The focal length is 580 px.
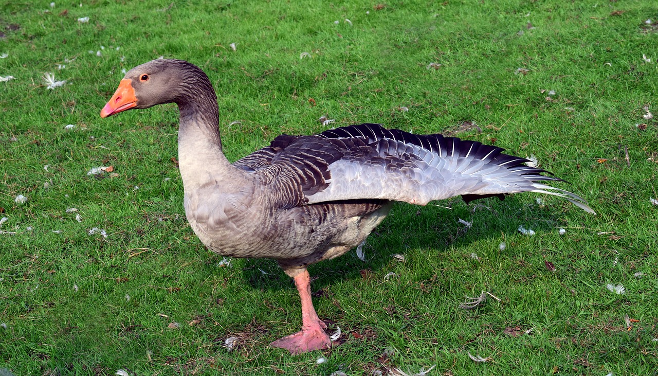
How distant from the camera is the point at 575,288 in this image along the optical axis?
4430 millimetres

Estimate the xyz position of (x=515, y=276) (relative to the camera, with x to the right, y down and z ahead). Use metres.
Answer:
(1.47, 0.70, 4.59)

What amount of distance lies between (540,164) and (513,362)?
2.52m

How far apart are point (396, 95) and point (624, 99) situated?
100 inches

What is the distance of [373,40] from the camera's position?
829 cm

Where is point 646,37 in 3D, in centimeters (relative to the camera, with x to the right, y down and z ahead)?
(404, -192, 741)

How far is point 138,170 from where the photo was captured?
6266 mm

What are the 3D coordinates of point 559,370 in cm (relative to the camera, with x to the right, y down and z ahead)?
(150, 119, 378)

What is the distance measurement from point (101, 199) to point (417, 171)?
3493 mm

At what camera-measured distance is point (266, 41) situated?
27.8 ft

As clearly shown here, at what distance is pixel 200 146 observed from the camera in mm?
3600

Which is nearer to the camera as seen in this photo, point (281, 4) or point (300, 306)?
point (300, 306)

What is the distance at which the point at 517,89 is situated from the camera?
691 cm

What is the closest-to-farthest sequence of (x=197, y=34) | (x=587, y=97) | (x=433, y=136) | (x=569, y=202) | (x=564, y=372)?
(x=564, y=372) → (x=433, y=136) → (x=569, y=202) → (x=587, y=97) → (x=197, y=34)

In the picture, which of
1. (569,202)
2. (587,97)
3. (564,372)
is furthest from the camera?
(587,97)

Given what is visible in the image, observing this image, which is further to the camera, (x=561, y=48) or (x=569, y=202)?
(x=561, y=48)

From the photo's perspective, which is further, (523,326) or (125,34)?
(125,34)

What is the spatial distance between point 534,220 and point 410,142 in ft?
5.01

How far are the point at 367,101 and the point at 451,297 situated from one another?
10.5 feet

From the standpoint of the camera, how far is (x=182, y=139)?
3.64 meters

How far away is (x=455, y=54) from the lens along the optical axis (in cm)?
784

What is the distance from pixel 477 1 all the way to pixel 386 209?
228 inches

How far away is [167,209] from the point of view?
5.70 m
